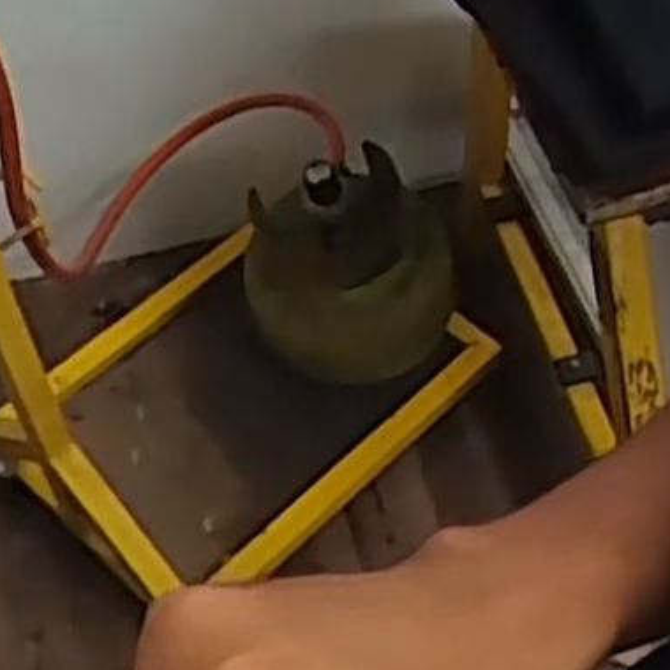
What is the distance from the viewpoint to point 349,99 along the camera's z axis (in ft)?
6.094

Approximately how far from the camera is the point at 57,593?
1677mm

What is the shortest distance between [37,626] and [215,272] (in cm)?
50.3

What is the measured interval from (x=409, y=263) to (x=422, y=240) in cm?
5.9

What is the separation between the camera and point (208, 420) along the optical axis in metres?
1.666

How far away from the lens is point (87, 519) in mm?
1537

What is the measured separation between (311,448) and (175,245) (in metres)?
0.441

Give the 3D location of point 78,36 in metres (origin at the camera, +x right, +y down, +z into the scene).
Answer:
(-0.304, -0.356, 1.609)

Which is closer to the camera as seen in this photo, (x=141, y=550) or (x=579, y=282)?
(x=141, y=550)

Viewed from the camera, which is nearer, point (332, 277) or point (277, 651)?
point (277, 651)

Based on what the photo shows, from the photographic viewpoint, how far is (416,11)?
1.785 m

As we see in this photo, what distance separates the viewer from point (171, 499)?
1615 millimetres

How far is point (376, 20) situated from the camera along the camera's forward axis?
1.772m

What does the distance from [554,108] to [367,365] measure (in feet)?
2.462

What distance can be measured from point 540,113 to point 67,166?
0.974m

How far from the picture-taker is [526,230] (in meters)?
1.733

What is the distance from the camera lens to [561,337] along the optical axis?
66.59 inches

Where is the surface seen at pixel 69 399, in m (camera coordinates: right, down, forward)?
(-0.330, 0.081, 1.686)

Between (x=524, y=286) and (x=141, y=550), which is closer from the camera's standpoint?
(x=141, y=550)

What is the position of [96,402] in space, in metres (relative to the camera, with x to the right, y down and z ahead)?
(-0.299, 0.086, 1.692)

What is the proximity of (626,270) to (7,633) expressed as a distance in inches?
33.57

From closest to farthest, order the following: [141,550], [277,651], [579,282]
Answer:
[277,651]
[141,550]
[579,282]

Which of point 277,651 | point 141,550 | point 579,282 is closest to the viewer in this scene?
point 277,651
